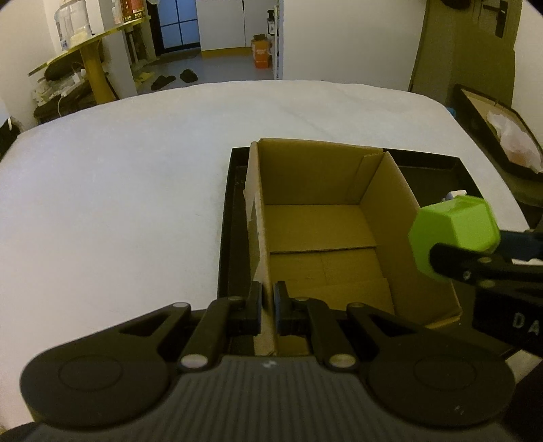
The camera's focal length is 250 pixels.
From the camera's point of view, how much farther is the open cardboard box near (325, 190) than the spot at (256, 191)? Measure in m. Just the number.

0.093

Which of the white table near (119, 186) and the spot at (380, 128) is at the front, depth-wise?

white table near (119, 186)

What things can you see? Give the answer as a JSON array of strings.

["open cardboard box", "white table", "black gripper", "green object", "black robot arm"]

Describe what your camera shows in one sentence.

An open, empty cardboard box sits on a white table in front of a black gripper, with a green object and part of a black robot arm at the right.

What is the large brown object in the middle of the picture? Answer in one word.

Box

